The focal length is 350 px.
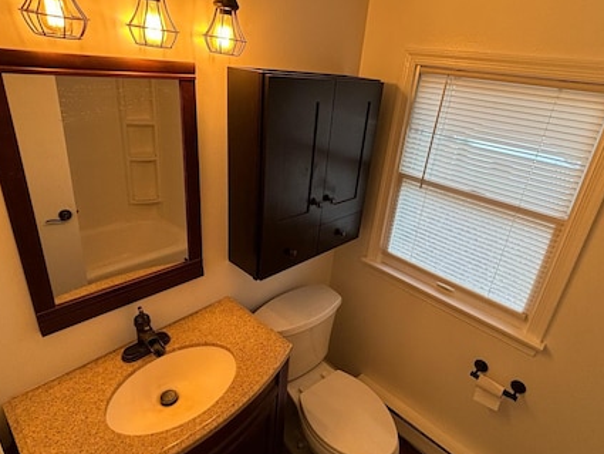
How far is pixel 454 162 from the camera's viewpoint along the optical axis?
4.95 ft

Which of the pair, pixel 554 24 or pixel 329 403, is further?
pixel 329 403

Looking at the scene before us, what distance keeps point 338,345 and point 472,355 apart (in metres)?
0.87

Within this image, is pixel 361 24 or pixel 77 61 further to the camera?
pixel 361 24

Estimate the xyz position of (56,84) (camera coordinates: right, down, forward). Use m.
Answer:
(-0.64, -0.37, 0.95)

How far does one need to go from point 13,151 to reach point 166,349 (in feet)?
2.57

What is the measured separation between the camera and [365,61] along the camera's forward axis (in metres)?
1.67

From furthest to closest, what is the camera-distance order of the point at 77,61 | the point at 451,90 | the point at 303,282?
the point at 303,282, the point at 451,90, the point at 77,61

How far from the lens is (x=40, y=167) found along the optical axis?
38.7 inches

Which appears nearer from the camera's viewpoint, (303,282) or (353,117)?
(353,117)

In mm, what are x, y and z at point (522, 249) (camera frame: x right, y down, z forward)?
(915, 93, 1391)

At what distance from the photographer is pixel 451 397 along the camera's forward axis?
1.70m

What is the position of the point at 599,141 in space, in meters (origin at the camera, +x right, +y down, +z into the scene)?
(1.00, -0.29, 1.12)

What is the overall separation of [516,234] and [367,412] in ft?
3.35

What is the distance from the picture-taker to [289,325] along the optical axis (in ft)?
5.26

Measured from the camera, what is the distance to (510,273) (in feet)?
4.73

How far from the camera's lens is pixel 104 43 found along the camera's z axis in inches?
39.1

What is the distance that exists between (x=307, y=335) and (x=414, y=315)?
55cm

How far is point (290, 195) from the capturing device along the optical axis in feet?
4.46

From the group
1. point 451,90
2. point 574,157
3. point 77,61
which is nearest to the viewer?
point 77,61

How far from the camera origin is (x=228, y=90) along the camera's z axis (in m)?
1.27

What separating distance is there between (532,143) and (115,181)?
149 cm

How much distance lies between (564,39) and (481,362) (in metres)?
1.31
